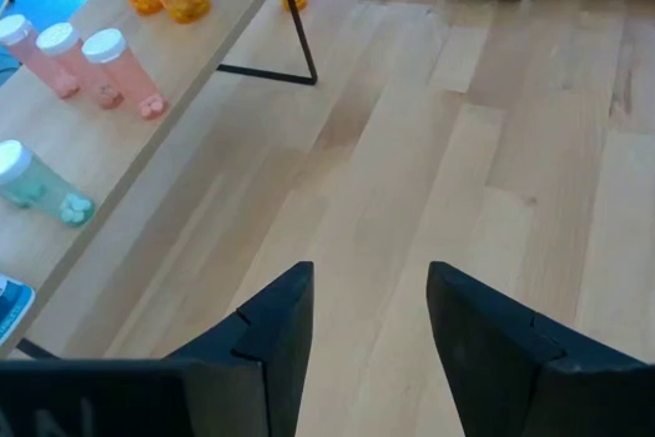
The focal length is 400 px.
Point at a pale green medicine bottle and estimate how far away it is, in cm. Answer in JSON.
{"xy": [11, 169], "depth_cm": 21.9}
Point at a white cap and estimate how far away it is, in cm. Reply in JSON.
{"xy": [106, 44], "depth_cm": 25.7}
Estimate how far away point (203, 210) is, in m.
0.440
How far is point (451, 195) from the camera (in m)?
0.393
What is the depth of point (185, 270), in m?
0.408
